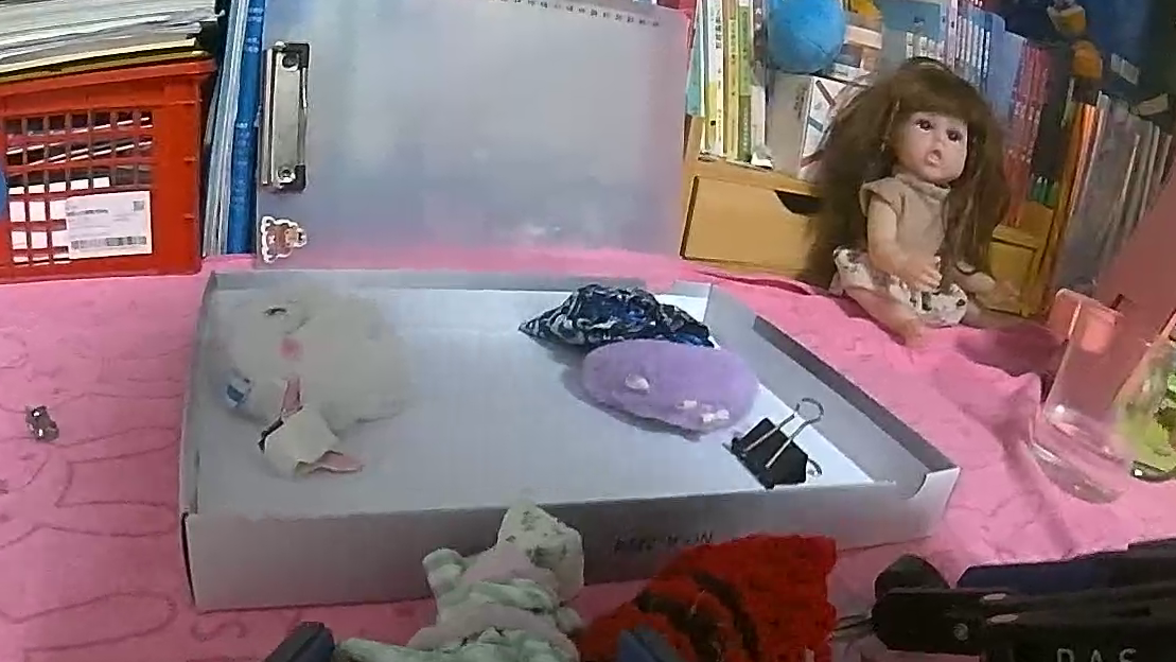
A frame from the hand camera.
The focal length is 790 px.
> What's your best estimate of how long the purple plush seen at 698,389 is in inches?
3.3
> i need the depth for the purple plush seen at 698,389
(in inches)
13.3
